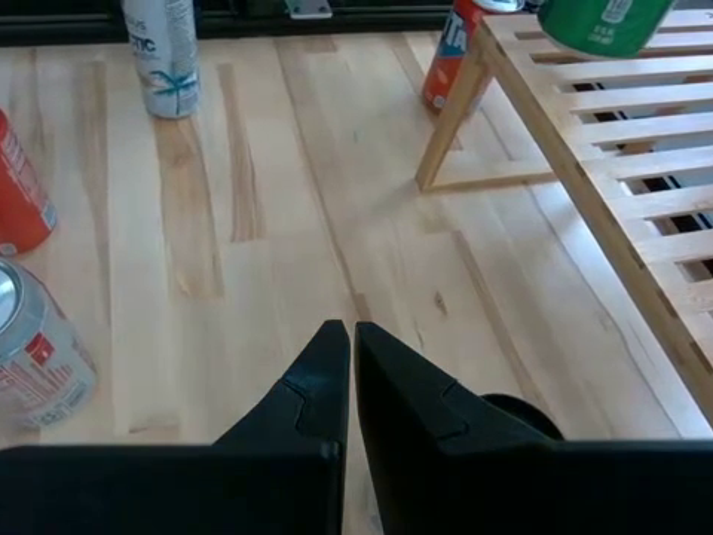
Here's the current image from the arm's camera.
Need depth of the point at 559,192 from the camera. Measure in cm. Number only.
50.4
dist the point at 568,207 to the point at 678,336, in cm? Number only.
28.2
How far does the camera sit from the point at 443,419, in cm? Number only.
6.5
Looking from the camera, how much further away is the point at 568,207 than the point at 268,300, in cm? Number only.
11.2
